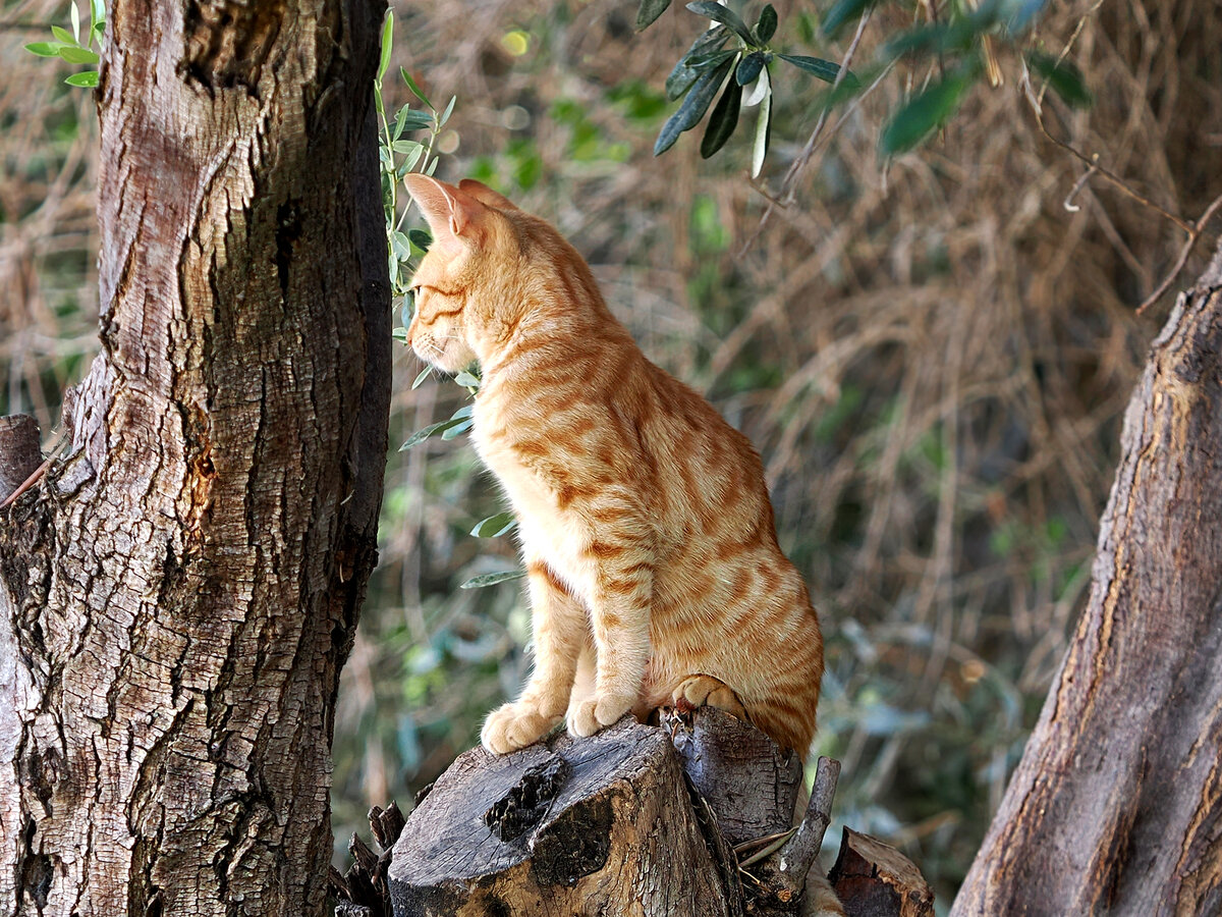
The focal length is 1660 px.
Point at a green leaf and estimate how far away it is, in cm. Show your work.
Location: (762, 130)
Edges: (756, 177), (766, 71)
Apparent size = √((766 - 756)² + (177 - 71)²) = 106 px
Physical size ≈ 5.6 cm
Distance from the camera = focal length · physical size / apparent size = 1660 · 5.6 / 106 = 87.7 cm
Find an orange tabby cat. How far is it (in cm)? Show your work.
Location: (612, 493)
Edges: (417, 175), (798, 752)
Apparent size = √((798 - 417)² + (752 - 175)²) = 691 px
Physical size ≈ 38.4 cm
Distance from the camera = focal length · physical size / apparent size = 1660 · 38.4 / 691 = 92.2 cm
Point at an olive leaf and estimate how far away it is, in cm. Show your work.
Location: (691, 106)
Edges: (654, 154), (731, 57)
Apparent size = √((731 - 654)² + (154 - 57)²) = 124 px
Physical size ≈ 6.5 cm
Distance from the camera = focal length · physical size / apparent size = 1660 · 6.5 / 124 = 87.0 cm
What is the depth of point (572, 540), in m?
0.89
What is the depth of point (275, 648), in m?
0.71
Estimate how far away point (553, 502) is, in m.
0.90
